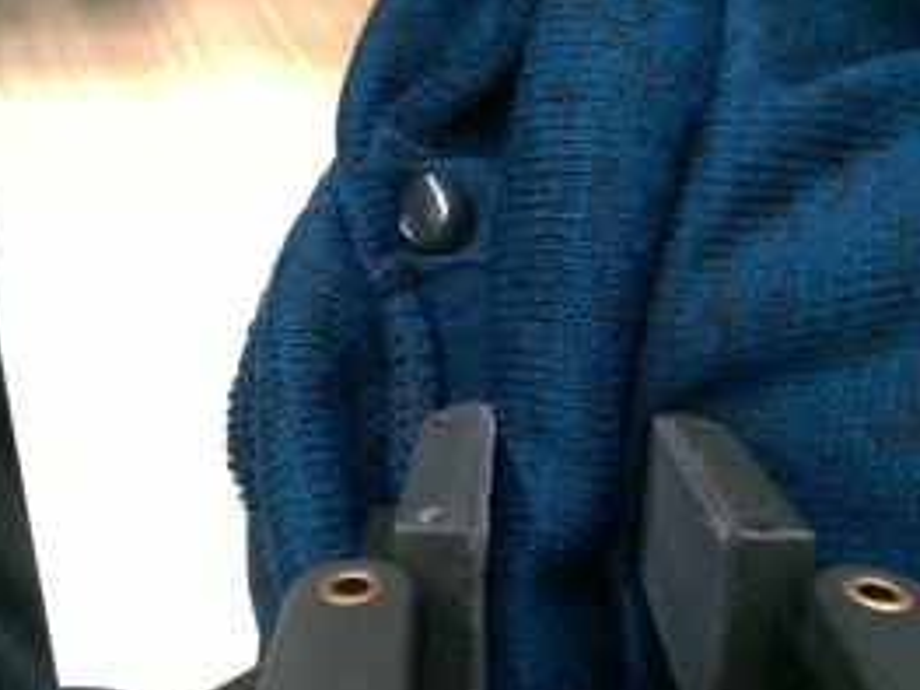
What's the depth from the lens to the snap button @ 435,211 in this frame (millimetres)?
110 millimetres
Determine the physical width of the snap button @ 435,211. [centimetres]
1.1 centimetres
